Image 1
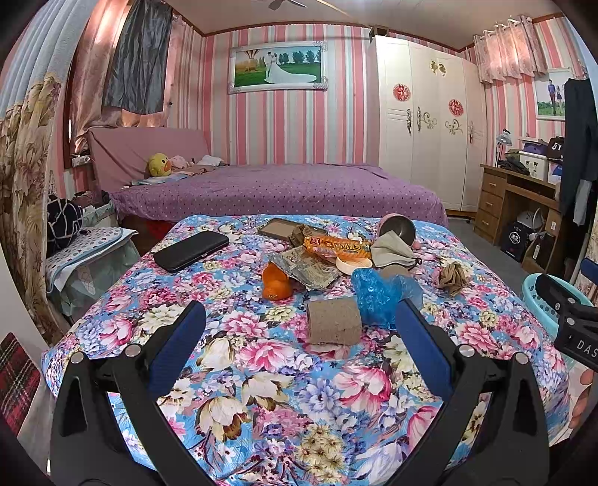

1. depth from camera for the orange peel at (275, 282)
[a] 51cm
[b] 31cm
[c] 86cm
[b]
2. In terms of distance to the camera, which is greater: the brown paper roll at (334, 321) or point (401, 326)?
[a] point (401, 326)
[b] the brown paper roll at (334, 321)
[b]
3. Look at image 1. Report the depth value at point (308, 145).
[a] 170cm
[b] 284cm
[b]
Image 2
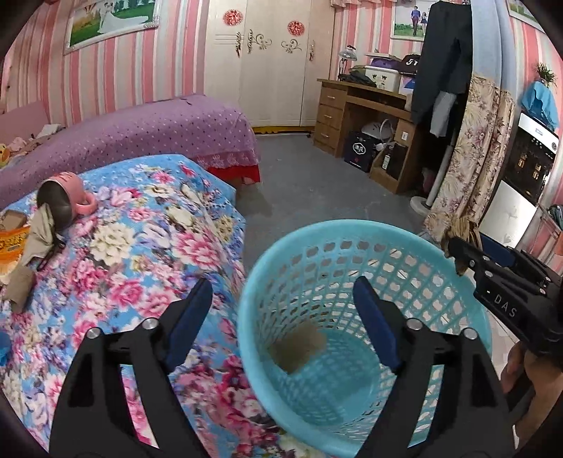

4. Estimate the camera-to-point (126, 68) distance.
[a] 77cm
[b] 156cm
[b]
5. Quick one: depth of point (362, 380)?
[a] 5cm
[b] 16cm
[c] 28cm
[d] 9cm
[c]
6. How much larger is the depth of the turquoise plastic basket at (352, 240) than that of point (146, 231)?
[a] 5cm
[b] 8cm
[a]
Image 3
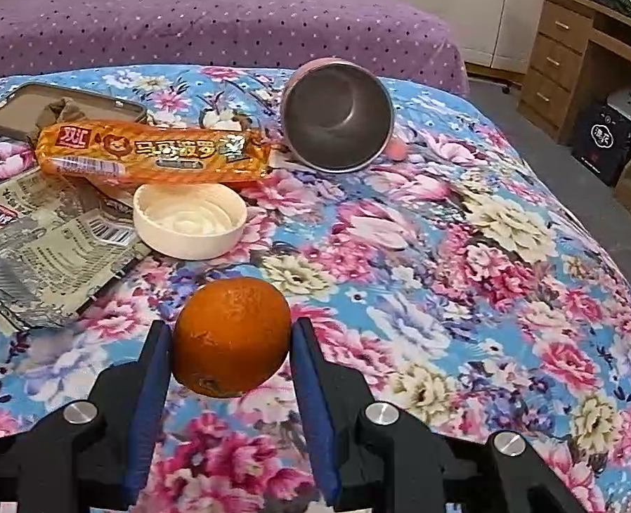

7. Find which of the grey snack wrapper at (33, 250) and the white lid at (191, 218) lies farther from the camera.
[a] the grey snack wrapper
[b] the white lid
[b]
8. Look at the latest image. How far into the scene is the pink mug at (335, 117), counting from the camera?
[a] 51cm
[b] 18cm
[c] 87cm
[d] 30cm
[d]
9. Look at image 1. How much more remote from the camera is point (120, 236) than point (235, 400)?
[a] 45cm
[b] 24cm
[a]
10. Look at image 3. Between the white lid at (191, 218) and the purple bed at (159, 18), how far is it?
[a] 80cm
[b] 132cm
[a]
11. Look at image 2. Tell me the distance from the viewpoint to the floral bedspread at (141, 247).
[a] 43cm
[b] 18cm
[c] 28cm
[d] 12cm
[b]
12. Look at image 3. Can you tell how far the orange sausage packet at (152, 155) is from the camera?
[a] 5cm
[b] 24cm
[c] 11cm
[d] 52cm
[b]
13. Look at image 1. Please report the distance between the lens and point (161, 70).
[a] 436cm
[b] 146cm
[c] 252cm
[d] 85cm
[b]
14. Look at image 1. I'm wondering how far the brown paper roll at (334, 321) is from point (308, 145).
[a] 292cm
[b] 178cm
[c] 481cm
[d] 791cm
[a]
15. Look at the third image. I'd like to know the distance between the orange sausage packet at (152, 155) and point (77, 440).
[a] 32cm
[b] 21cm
[b]
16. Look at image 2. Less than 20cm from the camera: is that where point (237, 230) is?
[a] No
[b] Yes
[a]
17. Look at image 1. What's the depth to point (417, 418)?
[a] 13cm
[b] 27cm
[a]
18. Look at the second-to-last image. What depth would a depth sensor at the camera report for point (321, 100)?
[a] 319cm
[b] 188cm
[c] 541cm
[b]
